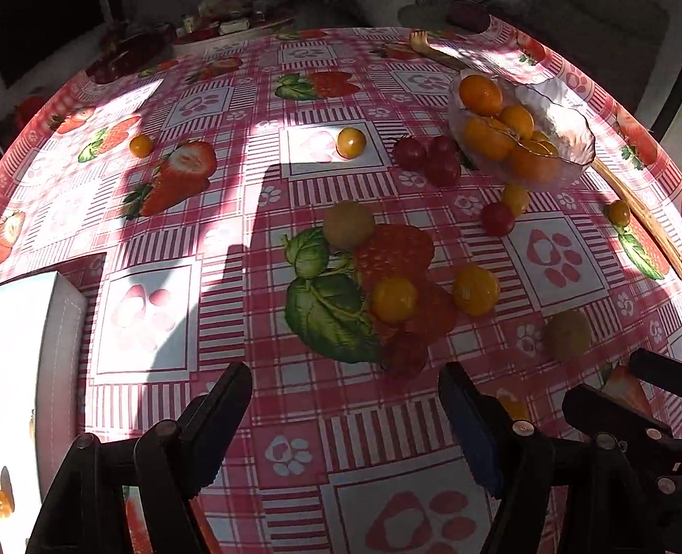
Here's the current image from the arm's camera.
[request] camera to the point at 561,235 distance pls
(in m) Round it.
[reply] roughly 0.17 metres
[request] Which one is closer up, the point at 109,211 or the point at 420,290?
[reply] the point at 420,290
[request] In three-dimensional space, how far apart are the point at 131,131 and the point at 109,211 (m)? Round it.
[reply] roughly 0.14 metres
[request] depth of the point at 329,69
(in m) Round it.
[reply] roughly 0.30 metres
[request] Please determine how far apart the point at 420,290 and the point at 329,69 are. (in m) Round it.
[reply] roughly 0.30 metres
